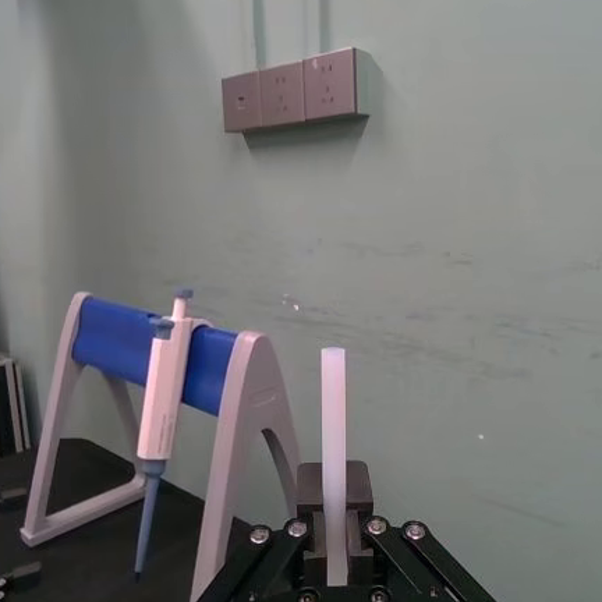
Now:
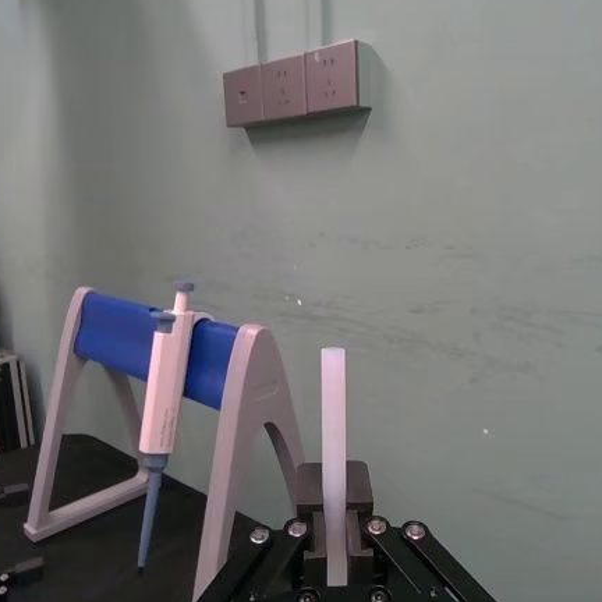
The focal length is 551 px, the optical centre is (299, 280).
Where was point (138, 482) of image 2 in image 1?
[135, 487]
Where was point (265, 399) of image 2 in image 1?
[263, 405]
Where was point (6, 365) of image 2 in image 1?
[2, 369]
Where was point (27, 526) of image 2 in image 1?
[24, 530]
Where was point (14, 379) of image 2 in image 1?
[10, 383]
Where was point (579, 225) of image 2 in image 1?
[574, 232]
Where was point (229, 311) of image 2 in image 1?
[226, 316]
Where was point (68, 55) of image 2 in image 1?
[67, 59]
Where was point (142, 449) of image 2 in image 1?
[140, 454]
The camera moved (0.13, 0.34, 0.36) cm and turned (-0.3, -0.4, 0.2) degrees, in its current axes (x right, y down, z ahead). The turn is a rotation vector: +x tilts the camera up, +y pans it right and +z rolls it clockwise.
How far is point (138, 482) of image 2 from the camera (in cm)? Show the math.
Match in image 1: (135, 487)
Lens distortion: small
Corrected for the turn = (135, 487) rotated by (0.3, 0.4, -0.2) degrees = (140, 484)
Disparity in x = 140 - 138 = 2 px, too small to triangulate
Estimated depth ~ 68.7 cm
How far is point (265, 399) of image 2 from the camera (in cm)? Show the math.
Match in image 1: (263, 405)
Lens distortion: small
Corrected for the turn = (263, 405) rotated by (0.3, 0.4, -0.2) degrees = (267, 402)
Disparity in y = 402 - 399 = 3 px, too small to triangulate
Estimated depth ~ 44.2 cm
